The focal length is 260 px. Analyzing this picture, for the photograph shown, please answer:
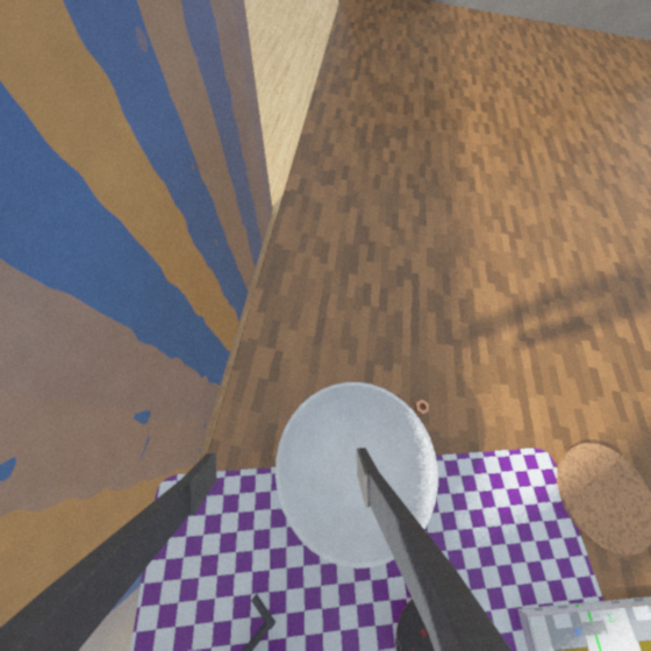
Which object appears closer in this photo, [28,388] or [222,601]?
[222,601]

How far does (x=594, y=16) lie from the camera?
0.719 meters

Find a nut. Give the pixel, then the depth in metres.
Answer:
(424, 405), 0.291 metres

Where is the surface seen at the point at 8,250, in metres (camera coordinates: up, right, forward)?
(0.091, -0.384, 0.319)

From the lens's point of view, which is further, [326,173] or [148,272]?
[148,272]

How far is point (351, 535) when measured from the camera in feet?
0.735

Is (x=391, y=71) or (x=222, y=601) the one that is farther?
(x=391, y=71)

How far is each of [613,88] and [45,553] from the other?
4.847 feet

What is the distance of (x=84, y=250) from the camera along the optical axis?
1.362 ft

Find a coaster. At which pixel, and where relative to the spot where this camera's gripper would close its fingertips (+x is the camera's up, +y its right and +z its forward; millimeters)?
[606,498], offset (-93, 309, 111)

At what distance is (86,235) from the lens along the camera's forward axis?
415 millimetres

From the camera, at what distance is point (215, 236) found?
0.858 metres

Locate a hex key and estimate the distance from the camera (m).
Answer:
[264,628], 0.211 m

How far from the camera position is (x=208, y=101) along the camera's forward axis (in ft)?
2.274

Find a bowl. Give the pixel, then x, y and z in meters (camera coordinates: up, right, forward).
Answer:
(330, 470), at (-0.143, 0.005, 0.259)

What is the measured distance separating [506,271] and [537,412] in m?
0.194

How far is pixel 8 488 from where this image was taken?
0.361 m

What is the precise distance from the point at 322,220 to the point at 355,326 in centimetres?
17.4

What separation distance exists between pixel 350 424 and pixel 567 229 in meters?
0.468

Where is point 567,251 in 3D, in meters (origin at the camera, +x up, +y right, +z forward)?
(0.113, 0.371, 0.403)

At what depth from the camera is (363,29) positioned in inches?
25.14
